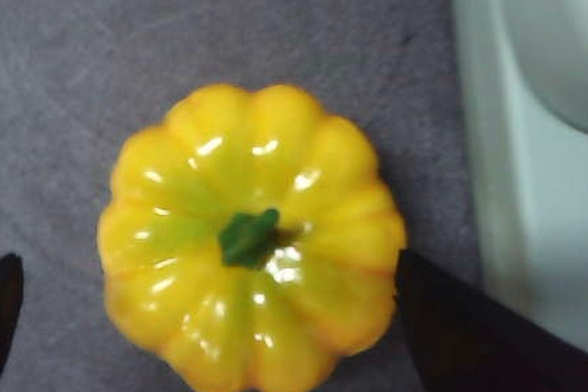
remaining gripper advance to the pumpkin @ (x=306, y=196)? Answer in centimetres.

2.4 cm.

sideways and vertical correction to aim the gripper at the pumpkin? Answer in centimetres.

2.2 cm to the right and 0.5 cm up.

